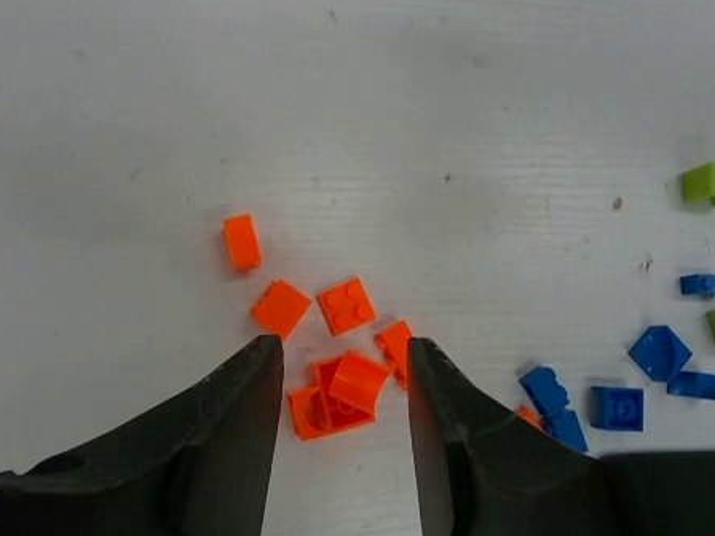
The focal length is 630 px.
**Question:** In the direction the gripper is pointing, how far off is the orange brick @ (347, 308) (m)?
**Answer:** 0.047 m from the fingertips.

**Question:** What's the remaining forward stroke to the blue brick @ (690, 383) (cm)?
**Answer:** Around 3.5 cm to go.

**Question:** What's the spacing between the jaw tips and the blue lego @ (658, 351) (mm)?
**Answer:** It measures 144 mm.

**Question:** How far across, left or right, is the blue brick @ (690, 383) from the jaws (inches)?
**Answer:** Looks like 4.9 in right.

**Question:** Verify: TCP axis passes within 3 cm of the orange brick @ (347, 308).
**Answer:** no

